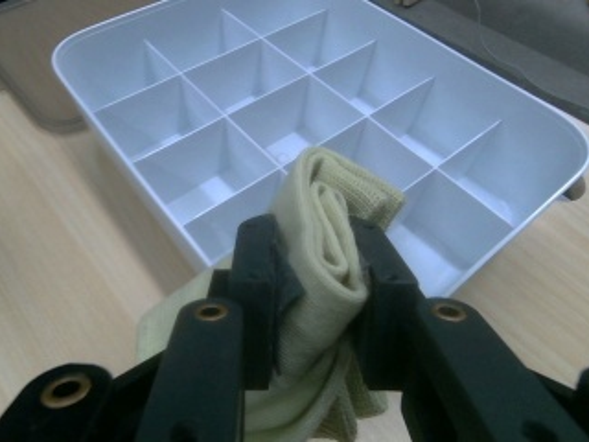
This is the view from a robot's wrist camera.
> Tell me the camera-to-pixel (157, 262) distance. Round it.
Somewhere near 28 cm.
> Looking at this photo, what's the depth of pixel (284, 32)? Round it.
It's 33 cm away.
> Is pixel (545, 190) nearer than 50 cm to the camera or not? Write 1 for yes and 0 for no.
1
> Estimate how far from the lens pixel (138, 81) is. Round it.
32 cm.
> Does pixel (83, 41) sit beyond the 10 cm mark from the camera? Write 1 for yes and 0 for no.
1
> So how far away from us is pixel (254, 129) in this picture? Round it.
Depth: 31 cm.
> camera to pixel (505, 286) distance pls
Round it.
Estimated at 29 cm.
